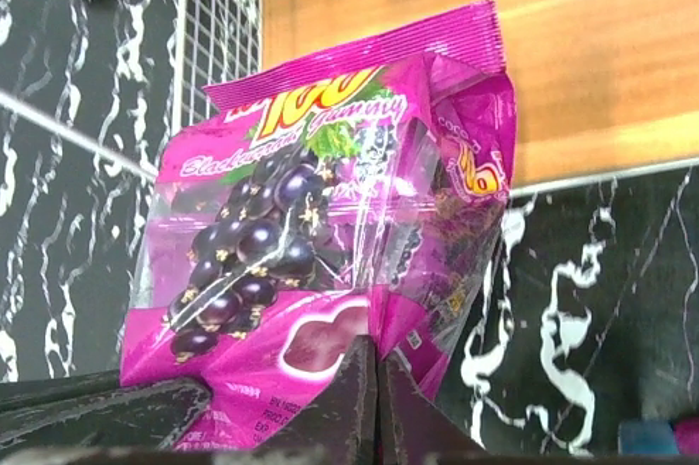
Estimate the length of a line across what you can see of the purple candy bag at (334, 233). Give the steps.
Real size ≈ 13.0 cm
Edge pixels: (135, 288), (509, 185)
Size in pixels = √((509 - 135)² + (288 - 185)²) = 388 px
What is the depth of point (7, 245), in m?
0.415
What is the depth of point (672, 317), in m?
0.254
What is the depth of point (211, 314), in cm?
17.2
